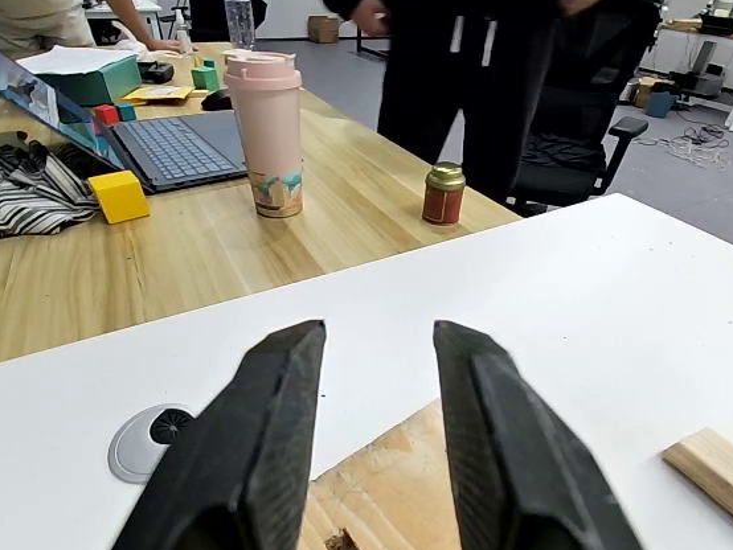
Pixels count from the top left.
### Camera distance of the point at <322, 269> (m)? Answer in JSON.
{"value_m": 0.461}

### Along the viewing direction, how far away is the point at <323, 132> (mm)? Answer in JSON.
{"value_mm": 839}

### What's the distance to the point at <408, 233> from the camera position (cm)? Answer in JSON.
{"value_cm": 53.1}

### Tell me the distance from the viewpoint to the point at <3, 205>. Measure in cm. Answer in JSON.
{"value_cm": 50.0}

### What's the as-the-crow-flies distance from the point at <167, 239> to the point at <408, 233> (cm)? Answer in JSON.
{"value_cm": 30.2}

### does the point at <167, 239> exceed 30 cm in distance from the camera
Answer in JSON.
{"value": true}

